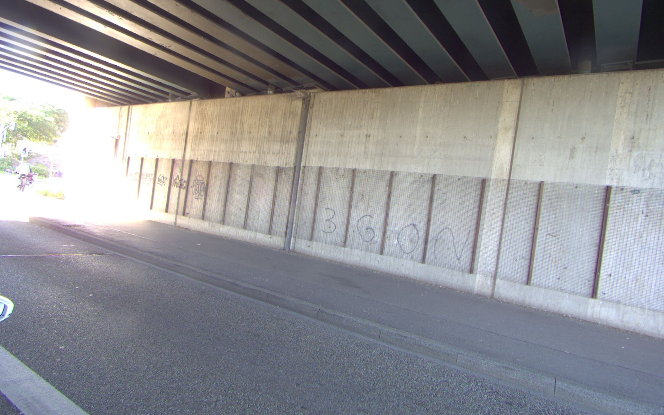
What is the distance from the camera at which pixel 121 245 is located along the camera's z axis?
809 cm

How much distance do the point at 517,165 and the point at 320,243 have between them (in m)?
5.09

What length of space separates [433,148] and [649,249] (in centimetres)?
427

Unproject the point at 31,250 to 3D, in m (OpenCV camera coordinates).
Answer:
(-6.02, 0.65, 6.79)

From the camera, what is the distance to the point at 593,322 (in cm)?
621

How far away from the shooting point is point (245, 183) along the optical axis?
1099 cm

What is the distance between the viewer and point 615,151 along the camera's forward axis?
6.22 meters

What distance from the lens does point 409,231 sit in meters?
8.12

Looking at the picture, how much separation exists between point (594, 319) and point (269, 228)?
26.1 feet

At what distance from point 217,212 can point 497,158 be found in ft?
28.5

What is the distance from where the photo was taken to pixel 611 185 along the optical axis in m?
6.23

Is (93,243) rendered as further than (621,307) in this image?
Yes

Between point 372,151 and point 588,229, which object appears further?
point 372,151

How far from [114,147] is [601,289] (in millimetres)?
17697

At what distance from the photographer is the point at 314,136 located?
970cm

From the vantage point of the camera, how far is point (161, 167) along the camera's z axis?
13433 millimetres

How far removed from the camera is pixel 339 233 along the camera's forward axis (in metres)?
9.08

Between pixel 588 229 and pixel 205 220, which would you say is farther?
pixel 205 220

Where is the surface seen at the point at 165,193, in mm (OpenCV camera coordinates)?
(-6502, -886, 13202)

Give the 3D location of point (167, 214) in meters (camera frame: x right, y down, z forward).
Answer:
(-6.34, -0.07, 13.07)

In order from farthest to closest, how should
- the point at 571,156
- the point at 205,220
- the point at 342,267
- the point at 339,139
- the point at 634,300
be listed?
the point at 205,220 → the point at 339,139 → the point at 342,267 → the point at 571,156 → the point at 634,300

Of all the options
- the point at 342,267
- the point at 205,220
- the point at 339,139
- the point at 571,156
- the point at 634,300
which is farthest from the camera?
the point at 205,220

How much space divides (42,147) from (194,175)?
6293cm
